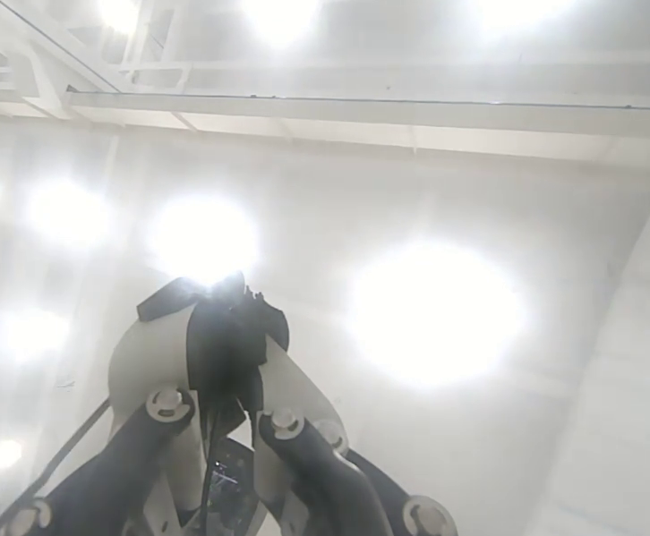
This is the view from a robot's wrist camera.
Measured from the camera, the spot at 543,353 is 2.43 m away.
From the camera, the spot at 191,167 is more distant than the spot at 626,165 by 1.15 m.
Given the spot at 14,148 and the spot at 608,18, the farther one from the lens is the spot at 14,148.
